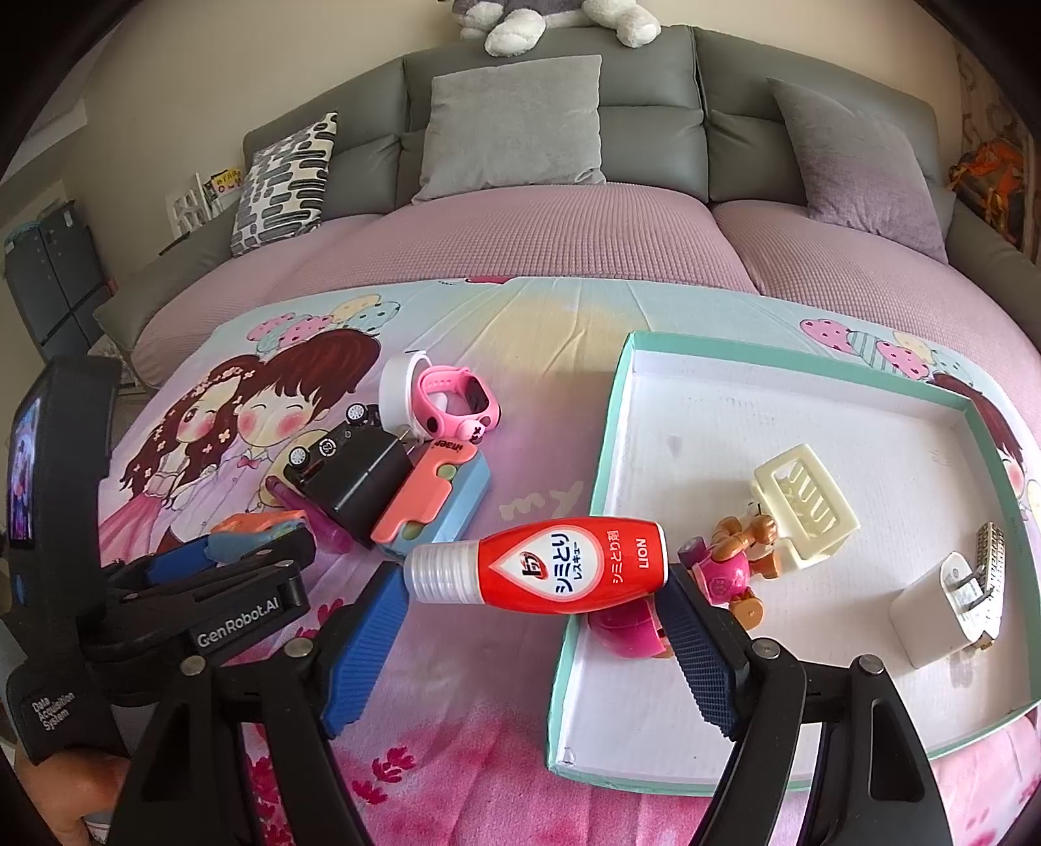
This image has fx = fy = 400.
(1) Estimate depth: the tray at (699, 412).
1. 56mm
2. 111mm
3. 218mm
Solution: 3.
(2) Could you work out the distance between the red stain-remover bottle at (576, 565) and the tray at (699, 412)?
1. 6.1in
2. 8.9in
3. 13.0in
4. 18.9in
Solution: 1.
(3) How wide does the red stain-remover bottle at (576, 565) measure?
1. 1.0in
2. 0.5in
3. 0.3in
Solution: 1.
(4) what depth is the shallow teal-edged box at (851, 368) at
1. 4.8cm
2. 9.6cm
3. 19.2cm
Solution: 3.
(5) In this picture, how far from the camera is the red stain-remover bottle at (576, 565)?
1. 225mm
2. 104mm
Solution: 2.
